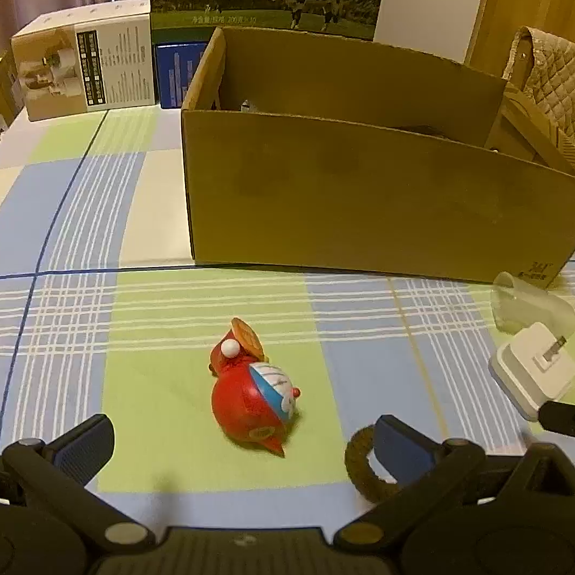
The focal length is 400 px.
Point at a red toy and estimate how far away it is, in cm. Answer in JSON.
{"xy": [254, 396], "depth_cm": 19.7}
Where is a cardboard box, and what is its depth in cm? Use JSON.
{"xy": [358, 157], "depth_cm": 21.7}
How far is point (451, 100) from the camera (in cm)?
35.5
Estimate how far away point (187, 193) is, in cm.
25.0
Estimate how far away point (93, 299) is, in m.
0.28
